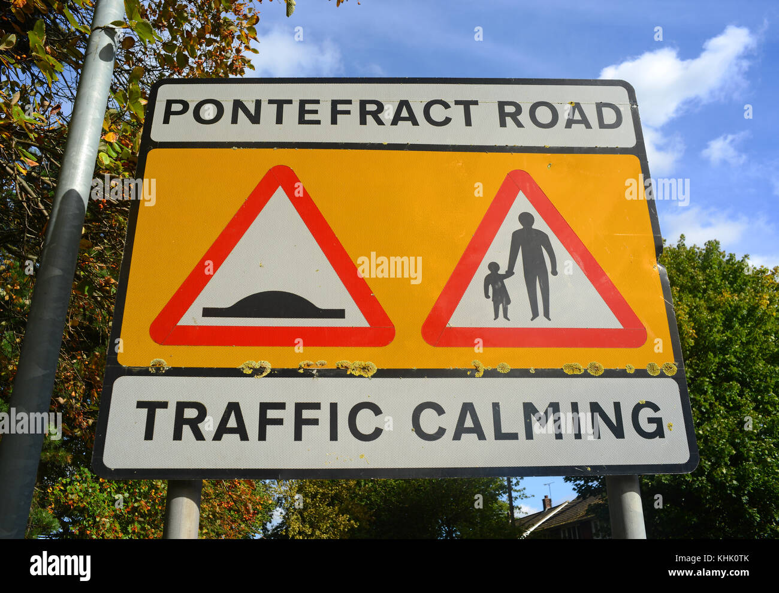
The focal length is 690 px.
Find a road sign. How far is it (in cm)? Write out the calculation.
Pixel: (392, 285)
Opposite edges: (121, 285), (669, 289)
Span in pixels = √((669 − 121)² + (289 − 285)²) = 548 px
Physical span ≈ 126.8 cm
Depth = focal length × physical span ÷ span in pixels = 690 × 126.8 ÷ 548 = 159.7 cm
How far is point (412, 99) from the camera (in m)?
1.787
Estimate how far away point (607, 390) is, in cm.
152.7
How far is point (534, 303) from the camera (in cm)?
158.7
